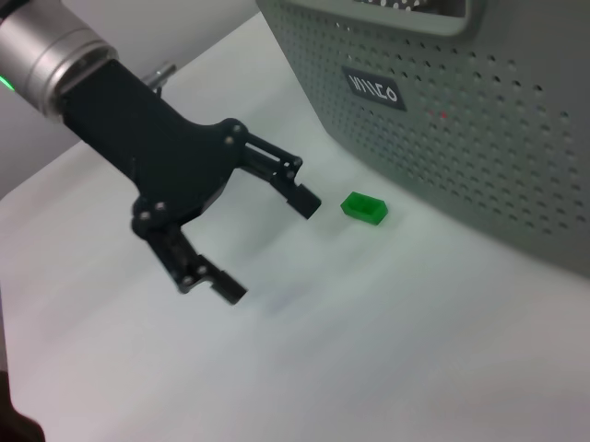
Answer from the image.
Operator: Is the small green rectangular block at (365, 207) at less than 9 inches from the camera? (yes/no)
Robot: No.
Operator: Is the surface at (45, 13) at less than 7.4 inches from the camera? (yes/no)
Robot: No.
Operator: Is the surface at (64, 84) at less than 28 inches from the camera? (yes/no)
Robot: Yes.
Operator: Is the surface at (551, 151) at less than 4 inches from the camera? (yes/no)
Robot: No.
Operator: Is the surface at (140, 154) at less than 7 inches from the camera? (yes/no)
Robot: No.
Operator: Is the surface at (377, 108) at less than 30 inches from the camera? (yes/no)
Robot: Yes.
